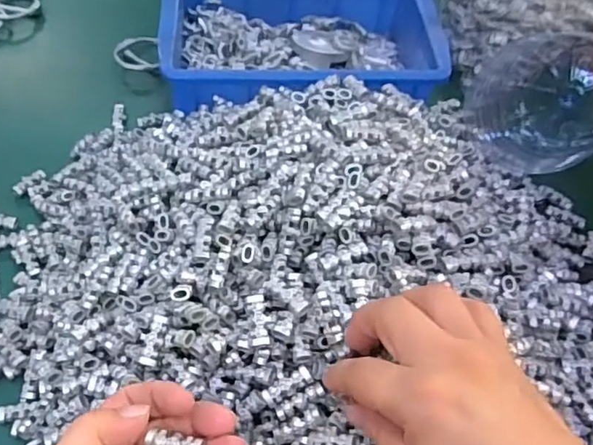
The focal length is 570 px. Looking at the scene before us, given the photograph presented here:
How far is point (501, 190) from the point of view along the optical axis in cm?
43.4

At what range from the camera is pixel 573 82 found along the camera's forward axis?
20.78 inches

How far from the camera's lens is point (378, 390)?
0.25 meters

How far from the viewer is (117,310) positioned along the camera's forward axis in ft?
1.13

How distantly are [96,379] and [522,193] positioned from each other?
1.206 ft

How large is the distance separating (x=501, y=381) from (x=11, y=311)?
0.31 metres

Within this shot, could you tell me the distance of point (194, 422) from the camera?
271 mm

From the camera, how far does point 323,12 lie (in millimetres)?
611

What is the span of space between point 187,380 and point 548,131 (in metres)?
0.40

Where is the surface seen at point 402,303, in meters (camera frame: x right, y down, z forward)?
(0.048, 0.039, 0.272)

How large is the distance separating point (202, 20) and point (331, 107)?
0.21m

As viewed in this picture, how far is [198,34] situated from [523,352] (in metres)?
0.41

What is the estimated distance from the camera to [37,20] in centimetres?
61.6

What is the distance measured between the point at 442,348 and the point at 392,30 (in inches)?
17.62

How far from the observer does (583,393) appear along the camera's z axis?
0.35 meters

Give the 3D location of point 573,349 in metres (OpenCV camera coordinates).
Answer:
(0.169, 0.081, 0.371)

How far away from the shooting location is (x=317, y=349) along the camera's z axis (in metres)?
0.32

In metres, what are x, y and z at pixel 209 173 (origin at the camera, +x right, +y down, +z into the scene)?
(-0.062, -0.032, 0.394)
